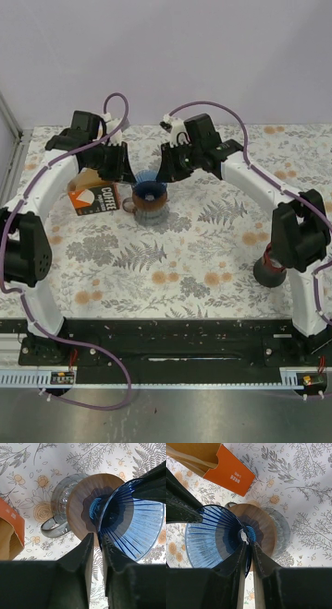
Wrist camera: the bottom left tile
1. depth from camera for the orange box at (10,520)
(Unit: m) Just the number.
0.157
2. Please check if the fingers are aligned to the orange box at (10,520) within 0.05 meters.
nope
